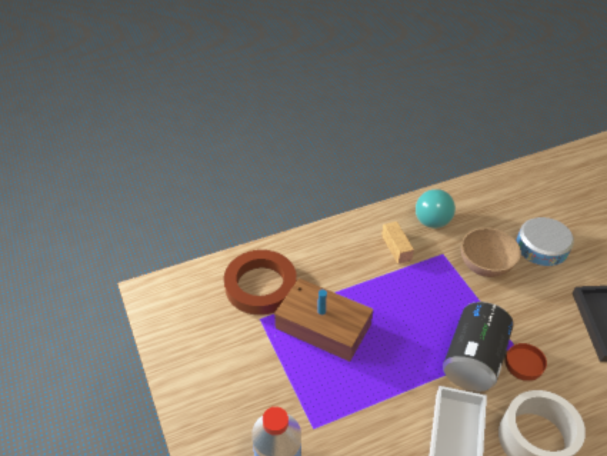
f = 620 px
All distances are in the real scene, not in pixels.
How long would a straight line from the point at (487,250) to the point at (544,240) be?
roughly 3.5in
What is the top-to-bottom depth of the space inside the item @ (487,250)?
roughly 1.4in
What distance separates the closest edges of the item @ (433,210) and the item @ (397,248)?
roughly 1.5in
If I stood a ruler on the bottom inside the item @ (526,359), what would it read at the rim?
roughly 0.5in
